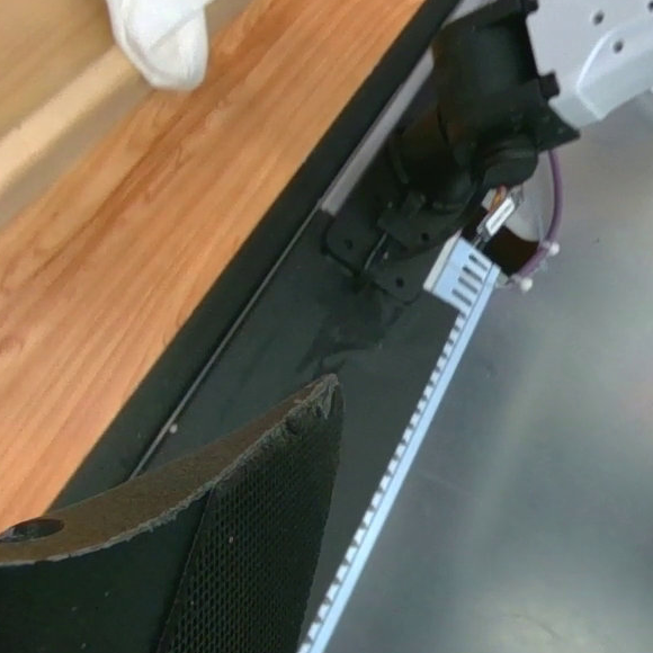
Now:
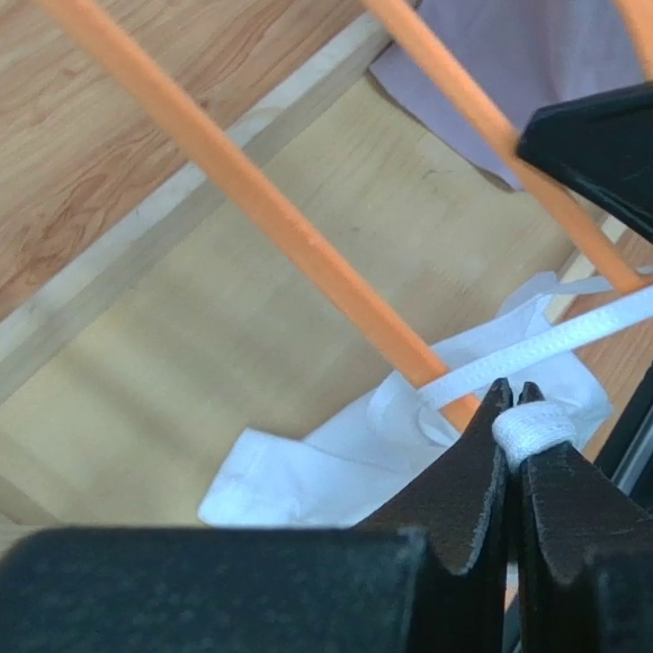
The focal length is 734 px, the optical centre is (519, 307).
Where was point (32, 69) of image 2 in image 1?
out of view
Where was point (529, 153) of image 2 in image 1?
moved
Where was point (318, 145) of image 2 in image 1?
out of view
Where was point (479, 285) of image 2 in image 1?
out of view
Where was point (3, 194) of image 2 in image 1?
out of view
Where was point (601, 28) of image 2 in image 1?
out of view
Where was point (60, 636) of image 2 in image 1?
on the gripper
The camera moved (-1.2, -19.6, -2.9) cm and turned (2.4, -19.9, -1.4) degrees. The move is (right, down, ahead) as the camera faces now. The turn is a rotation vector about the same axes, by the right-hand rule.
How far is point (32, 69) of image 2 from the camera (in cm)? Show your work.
In image 1: out of view, so can't triangulate
Estimated depth ≈ 47.5 cm
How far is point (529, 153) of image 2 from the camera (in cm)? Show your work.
In image 1: it moved, so can't triangulate
Estimated depth ≈ 17.7 cm
